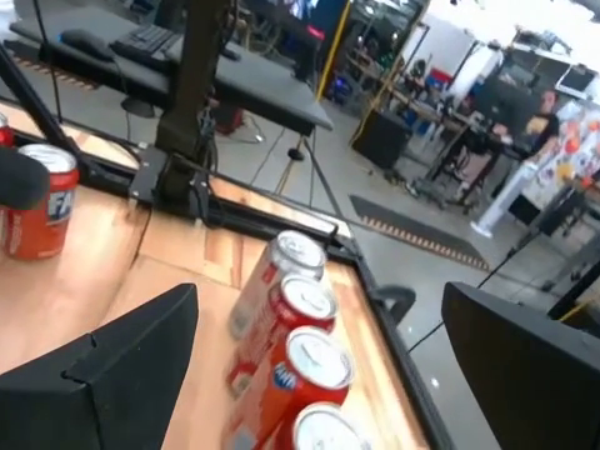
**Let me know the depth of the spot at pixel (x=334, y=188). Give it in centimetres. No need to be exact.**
360 centimetres

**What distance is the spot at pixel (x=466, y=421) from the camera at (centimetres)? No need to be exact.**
186 centimetres

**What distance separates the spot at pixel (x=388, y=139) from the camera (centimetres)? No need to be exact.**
460 centimetres

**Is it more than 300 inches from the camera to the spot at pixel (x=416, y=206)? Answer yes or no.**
no

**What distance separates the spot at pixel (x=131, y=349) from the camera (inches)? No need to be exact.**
3 inches

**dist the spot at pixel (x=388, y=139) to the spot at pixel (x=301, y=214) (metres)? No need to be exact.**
3.97 metres

